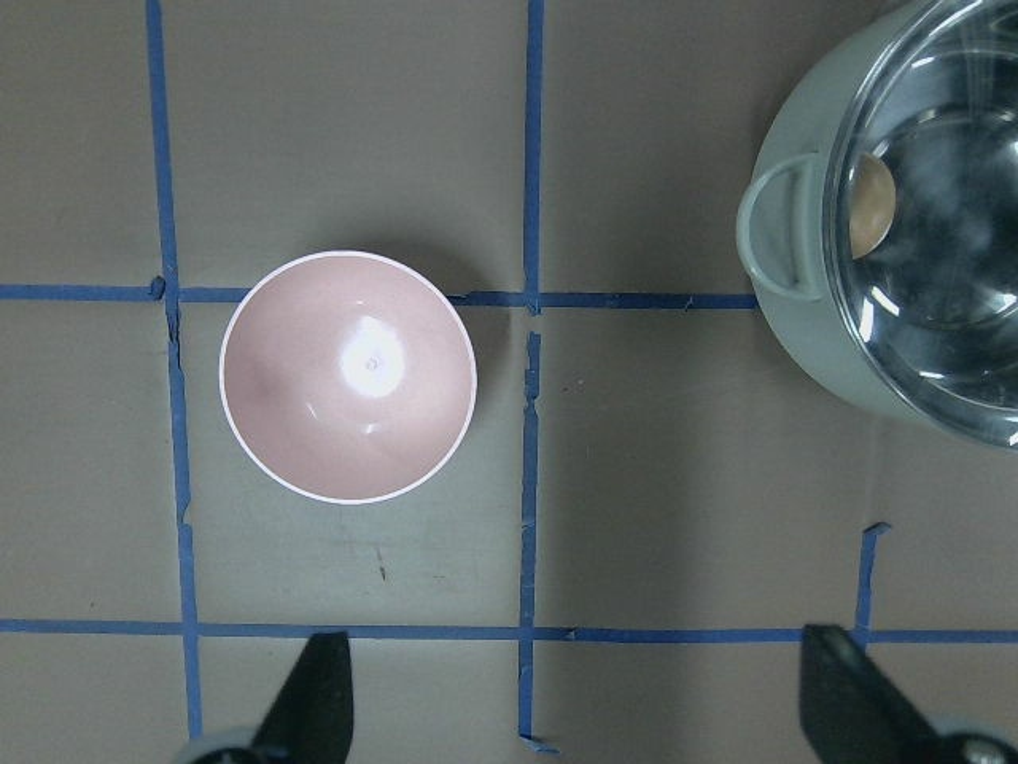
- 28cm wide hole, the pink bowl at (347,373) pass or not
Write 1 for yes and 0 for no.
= 1
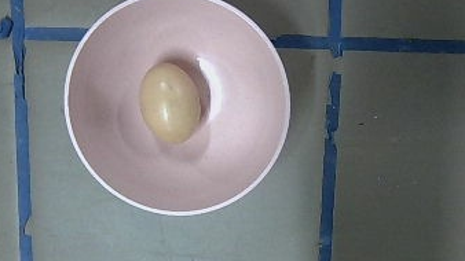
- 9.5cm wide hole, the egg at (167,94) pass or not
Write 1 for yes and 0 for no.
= 1
